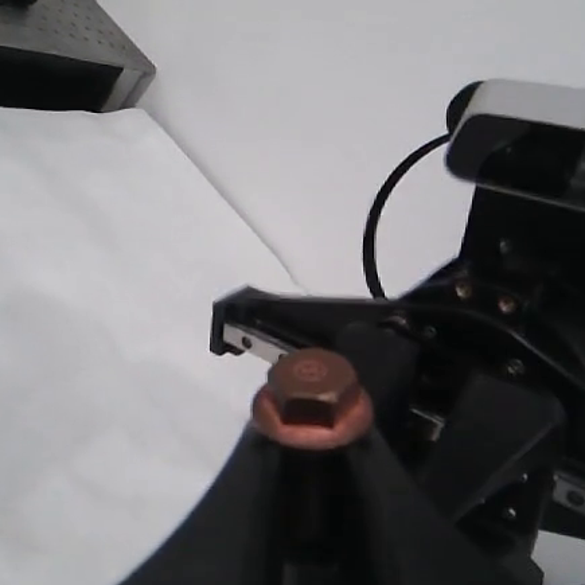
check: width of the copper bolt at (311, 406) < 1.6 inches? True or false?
True
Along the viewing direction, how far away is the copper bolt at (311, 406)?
Approximately 10.0 centimeters
